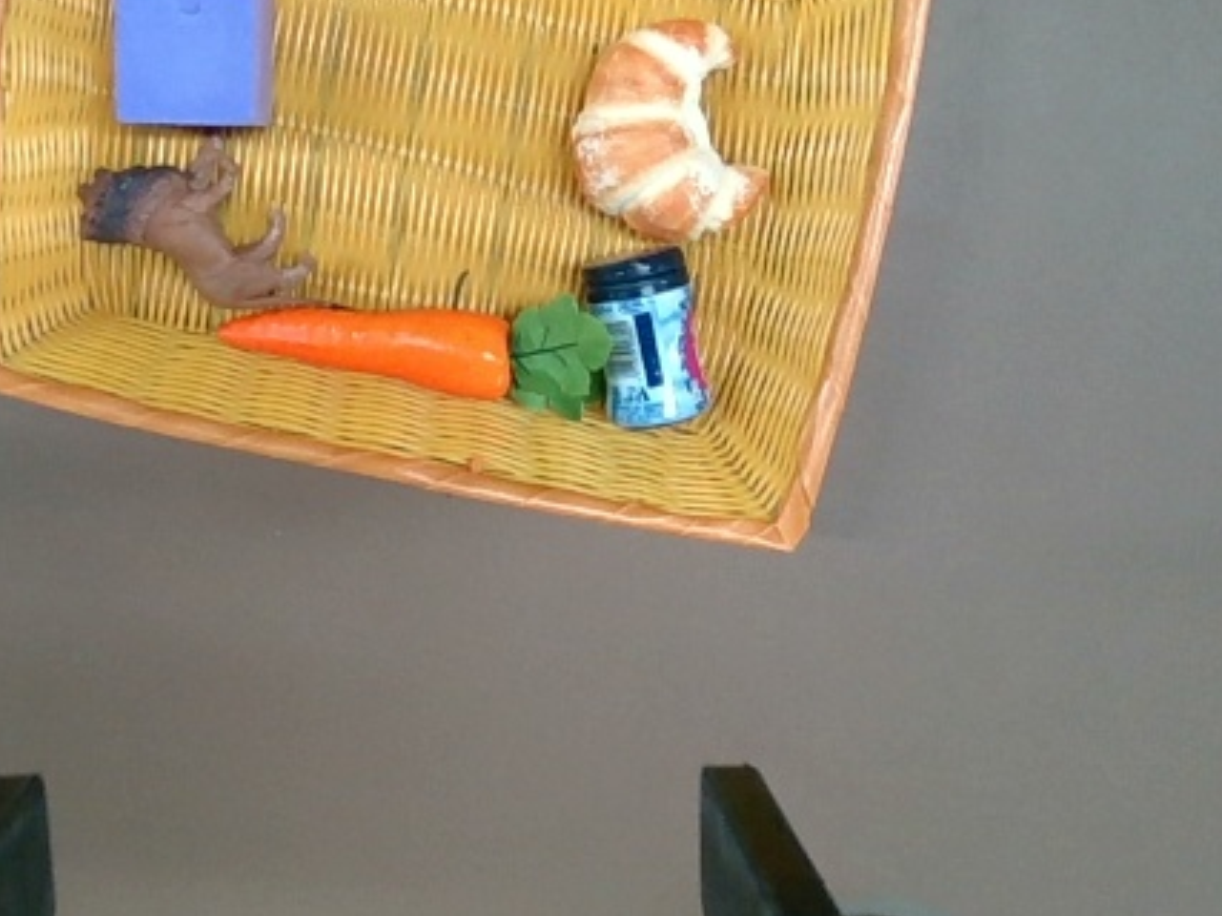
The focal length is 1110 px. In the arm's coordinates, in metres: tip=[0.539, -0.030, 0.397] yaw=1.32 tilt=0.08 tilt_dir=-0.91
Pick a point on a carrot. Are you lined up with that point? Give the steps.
Carrot: at (364, 342)
Spot straight below the gripper: (459, 372)
Offset right in the image ≈ -0.044 m
Offset up in the image ≈ 0.014 m
Image right, in the arm's axes = (cos(yaw), sin(yaw)) = (cos(1.32), sin(1.32)) = (0.248, 0.969)
Image up, in the arm's axes = (-sin(yaw), cos(yaw)) = (-0.969, 0.248)
Move = offset right * image right + offset up * image up = -0.044 * (0.248, 0.969) + 0.014 * (-0.969, 0.248) = (-0.024, -0.039) m
Goal = tip + move = (0.539, -0.030) + (-0.024, -0.039) = (0.515, -0.069) m
Distance to move = sqrt((-0.024)^2 + (-0.039)^2) = 0.046 m
Lined up (within 0.02 m)? 0.046 >= 0.02, so no
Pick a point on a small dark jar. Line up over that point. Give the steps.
Small dark jar: at (645, 342)
Spot straight below the gripper: (459, 372)
Offset right in the image ≈ 0.085 m
Offset up in the image ≈ 0.015 m
Image right, in the arm's axes = (cos(yaw), sin(yaw)) = (cos(1.32), sin(1.32)) = (0.248, 0.969)
Image up, in the arm's axes = (-sin(yaw), cos(yaw)) = (-0.969, 0.248)
Move = offset right * image right + offset up * image up = 0.085 * (0.248, 0.969) + 0.015 * (-0.969, 0.248) = (0.007, 0.086) m
Goal = tip + move = (0.539, -0.030) + (0.007, 0.086) = (0.546, 0.056) m
Distance to move = sqrt(0.007^2 + 0.086^2) = 0.086 m
Lined up before the move (within 0.02 m)? 0.086 >= 0.02, so no
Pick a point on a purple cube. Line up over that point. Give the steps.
Purple cube: at (193, 44)
Spot straight below the gripper: (459, 372)
Offset right in the image ≈ -0.108 m
Offset up in the image ≈ 0.146 m
Image right, in the arm's axes = (cos(yaw), sin(yaw)) = (cos(1.32), sin(1.32)) = (0.248, 0.969)
Image up, in the arm's axes = (-sin(yaw), cos(yaw)) = (-0.969, 0.248)
Move = offset right * image right + offset up * image up = -0.108 * (0.248, 0.969) + 0.146 * (-0.969, 0.248) = (-0.168, -0.068) m
Goal = tip + move = (0.539, -0.030) + (-0.168, -0.068) = (0.371, -0.098) m
Distance to move = sqrt((-0.168)^2 + (-0.068)^2) = 0.181 m
Lined up before the move (within 0.02 m)? 0.181 >= 0.02, so no
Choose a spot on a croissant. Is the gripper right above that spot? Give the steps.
Croissant: at (662, 127)
Spot straight below the gripper: (459, 372)
Offset right in the image ≈ 0.091 m
Offset up in the image ≈ 0.109 m
Image right, in the arm's axes = (cos(yaw), sin(yaw)) = (cos(1.32), sin(1.32)) = (0.248, 0.969)
Image up, in the arm's axes = (-sin(yaw), cos(yaw)) = (-0.969, 0.248)
Move = offset right * image right + offset up * image up = 0.091 * (0.248, 0.969) + 0.109 * (-0.969, 0.248) = (-0.083, 0.115) m
Goal = tip + move = (0.539, -0.030) + (-0.083, 0.115) = (0.456, 0.085) m
Distance to move = sqrt((-0.083)^2 + 0.115^2) = 0.142 m
Lined up (within 0.02 m)? 0.142 >= 0.02, so no
